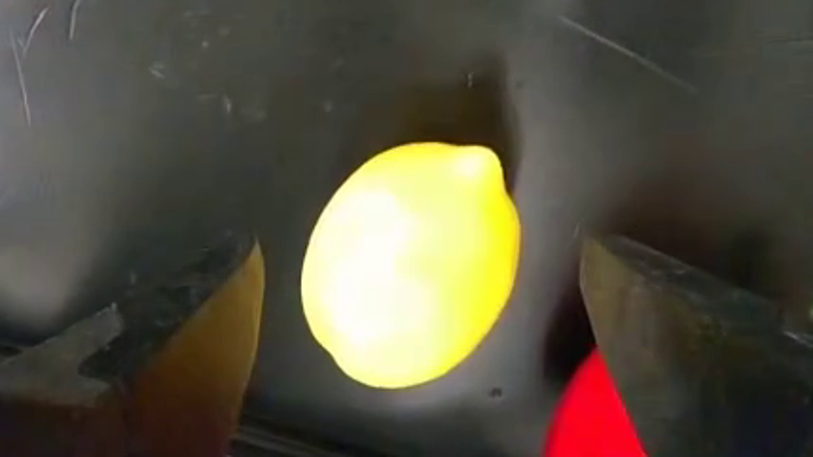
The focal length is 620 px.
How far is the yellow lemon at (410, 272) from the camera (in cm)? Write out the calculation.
Real size ~ 5.9 cm
Edge pixels: (410, 145), (410, 387)
Apparent size = 387 - 145 = 242 px
Distance from the camera = focal length * real size / apparent size = 620 * 5.9 / 242 = 15.1 cm
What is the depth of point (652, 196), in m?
0.161
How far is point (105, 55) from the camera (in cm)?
17.5
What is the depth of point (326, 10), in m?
0.159
